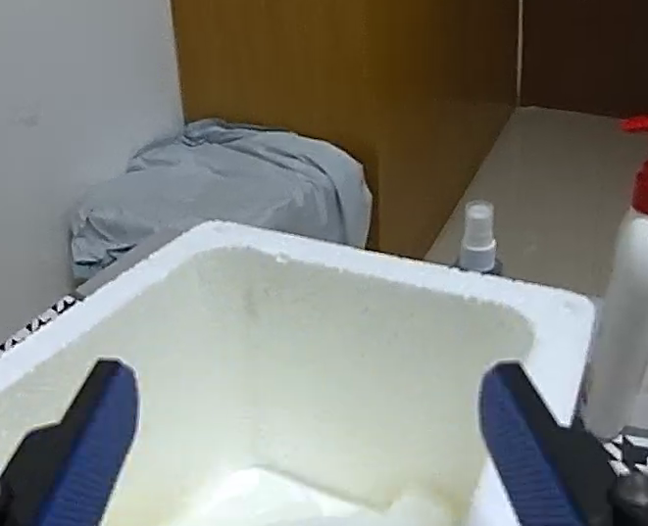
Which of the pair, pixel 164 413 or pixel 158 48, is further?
pixel 158 48

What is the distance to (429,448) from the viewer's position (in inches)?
10.16

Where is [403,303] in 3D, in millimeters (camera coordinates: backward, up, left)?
(-232, -16, -31)

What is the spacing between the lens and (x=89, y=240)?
50.87 inches

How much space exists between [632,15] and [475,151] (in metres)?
1.632

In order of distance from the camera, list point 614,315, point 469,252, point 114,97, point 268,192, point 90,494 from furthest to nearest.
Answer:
point 114,97, point 268,192, point 469,252, point 614,315, point 90,494

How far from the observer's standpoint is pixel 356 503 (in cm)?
30.2

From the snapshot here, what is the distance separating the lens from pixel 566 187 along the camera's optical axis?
8.432ft

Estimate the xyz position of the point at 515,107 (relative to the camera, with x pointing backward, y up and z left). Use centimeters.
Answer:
(-366.0, 99.0, -124.4)

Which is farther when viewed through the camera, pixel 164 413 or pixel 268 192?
pixel 268 192

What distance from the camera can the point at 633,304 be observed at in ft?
0.989

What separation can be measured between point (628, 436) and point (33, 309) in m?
1.298

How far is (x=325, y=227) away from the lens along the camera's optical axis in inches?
54.63

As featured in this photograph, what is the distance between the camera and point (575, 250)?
2.090 m

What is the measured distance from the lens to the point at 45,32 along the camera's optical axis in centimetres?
116.0

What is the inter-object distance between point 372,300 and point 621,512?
16.9cm

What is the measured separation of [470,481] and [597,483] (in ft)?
0.605

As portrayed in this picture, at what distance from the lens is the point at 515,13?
3306 millimetres

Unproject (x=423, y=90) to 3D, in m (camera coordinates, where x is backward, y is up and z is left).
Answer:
(-1.777, 0.526, -0.310)

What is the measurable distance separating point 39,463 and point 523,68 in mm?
3947

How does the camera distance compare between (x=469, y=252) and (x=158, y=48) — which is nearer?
(x=469, y=252)

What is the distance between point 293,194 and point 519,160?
1.933 m

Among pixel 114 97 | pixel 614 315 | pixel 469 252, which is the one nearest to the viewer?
pixel 614 315
